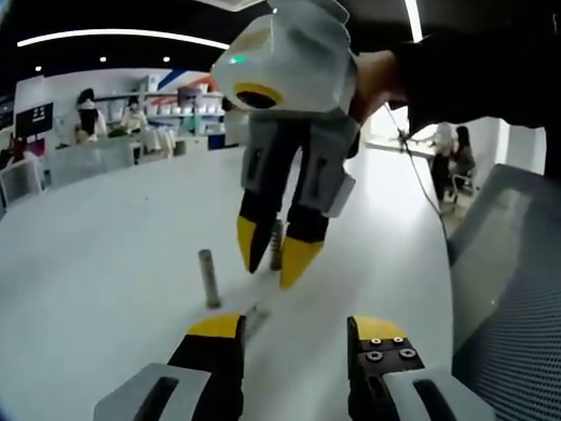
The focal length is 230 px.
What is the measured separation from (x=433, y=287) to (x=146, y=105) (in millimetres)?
5260

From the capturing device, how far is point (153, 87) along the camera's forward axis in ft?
12.673

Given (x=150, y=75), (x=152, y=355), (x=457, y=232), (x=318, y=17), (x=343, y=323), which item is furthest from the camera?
(x=150, y=75)

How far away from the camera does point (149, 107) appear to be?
12.833 feet

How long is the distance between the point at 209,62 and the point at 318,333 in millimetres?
5668

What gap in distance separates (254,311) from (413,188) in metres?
0.663

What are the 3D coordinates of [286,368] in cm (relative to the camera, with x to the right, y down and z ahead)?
(0.2, 11.4, 13.7)

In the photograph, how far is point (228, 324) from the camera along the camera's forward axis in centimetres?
9.4

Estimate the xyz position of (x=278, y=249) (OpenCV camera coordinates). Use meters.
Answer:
(-0.002, 0.043, 0.249)

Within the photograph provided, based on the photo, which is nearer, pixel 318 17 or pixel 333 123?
pixel 318 17

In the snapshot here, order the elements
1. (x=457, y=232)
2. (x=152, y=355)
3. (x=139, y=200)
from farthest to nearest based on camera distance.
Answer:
1. (x=139, y=200)
2. (x=457, y=232)
3. (x=152, y=355)

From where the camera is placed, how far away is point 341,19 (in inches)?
3.43

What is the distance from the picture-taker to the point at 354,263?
0.881 feet

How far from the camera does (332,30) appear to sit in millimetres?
90

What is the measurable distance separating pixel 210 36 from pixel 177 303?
4.862 m

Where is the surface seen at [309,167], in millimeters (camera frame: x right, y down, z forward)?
(19, -28, 148)

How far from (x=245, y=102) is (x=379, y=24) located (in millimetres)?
4377

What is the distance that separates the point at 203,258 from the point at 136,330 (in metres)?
0.098

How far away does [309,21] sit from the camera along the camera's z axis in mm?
85

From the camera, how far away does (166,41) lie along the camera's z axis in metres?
3.288

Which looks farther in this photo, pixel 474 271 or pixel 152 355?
pixel 474 271

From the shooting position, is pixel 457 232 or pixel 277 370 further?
pixel 457 232

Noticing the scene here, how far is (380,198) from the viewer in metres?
0.533
